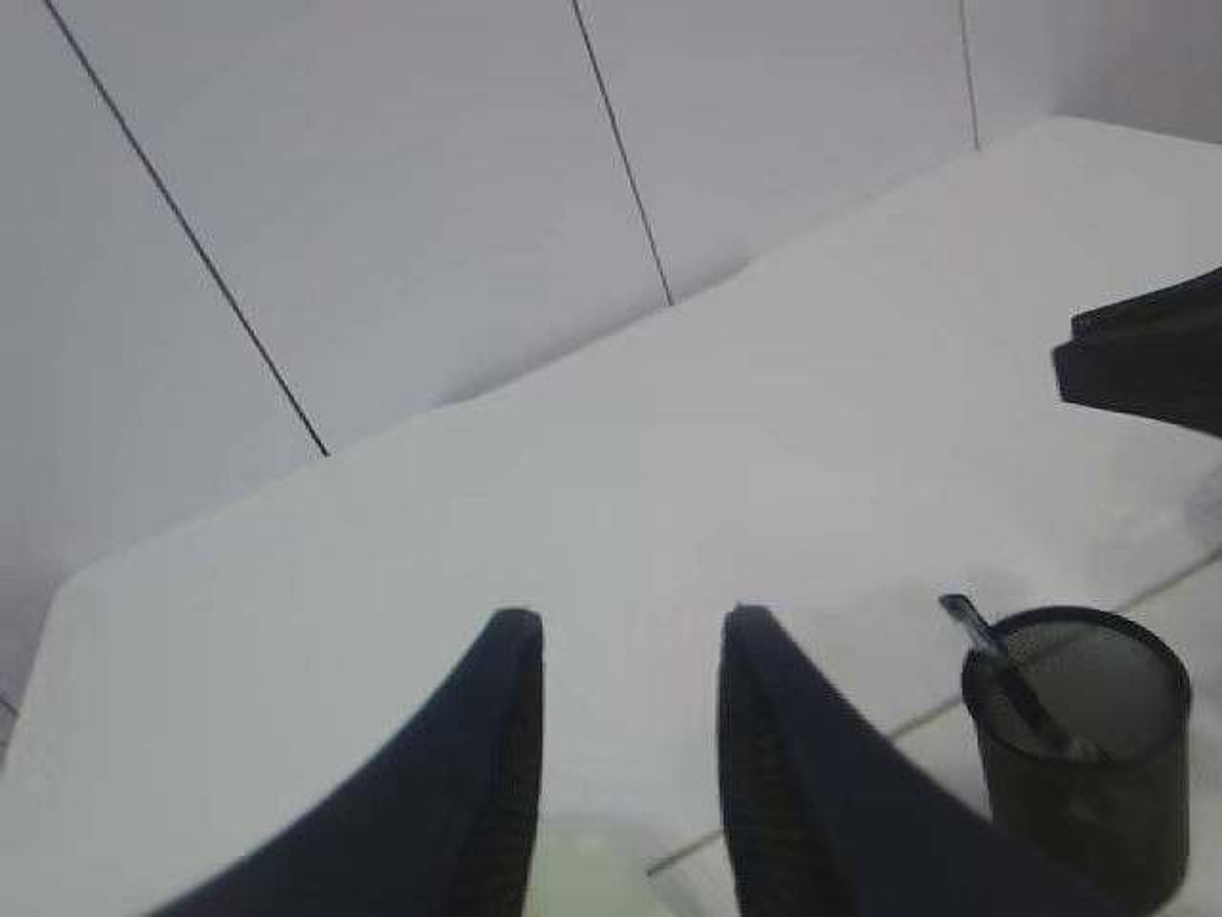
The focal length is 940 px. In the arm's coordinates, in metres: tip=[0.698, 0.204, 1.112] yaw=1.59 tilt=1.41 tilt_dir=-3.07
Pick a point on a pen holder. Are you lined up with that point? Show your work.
Pen holder: pixel (1079, 755)
Spot straight below the gripper: below the image
Offset right in the image ~ 0.115 m
Offset up in the image ~ 0.181 m
Image right, in the arm's axes = (cos(yaw), sin(yaw)) = (cos(1.59), sin(1.59)) = (-0.019, 1.000)
Image up, in the arm's axes = (-sin(yaw), cos(yaw)) = (-1.000, -0.019)
Move = offset right * image right + offset up * image up = 0.115 * (-0.019, 1.000) + 0.181 * (-1.000, -0.019) = (-0.183, 0.112) m
Target = tip + move = (0.698, 0.204) + (-0.183, 0.112) = (0.515, 0.316) m
Length of the move = sqrt((-0.183)**2 + 0.112**2) = 0.215 m
Lined up (within 0.02 m)? 0.215 >= 0.02, so no
